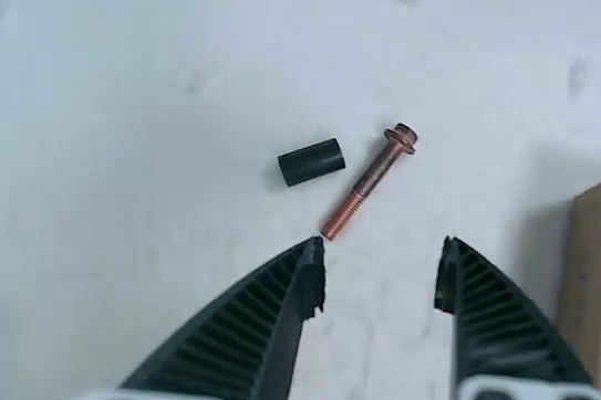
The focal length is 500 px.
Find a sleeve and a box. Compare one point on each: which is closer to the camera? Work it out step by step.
Sleeve: pixel (308, 162), depth ≈ 26.6 cm
Box: pixel (598, 254), depth ≈ 22.8 cm
Depths: 22.8 < 26.6
Closer: box
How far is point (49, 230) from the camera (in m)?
0.27
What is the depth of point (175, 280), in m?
0.27
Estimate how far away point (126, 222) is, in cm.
27.3
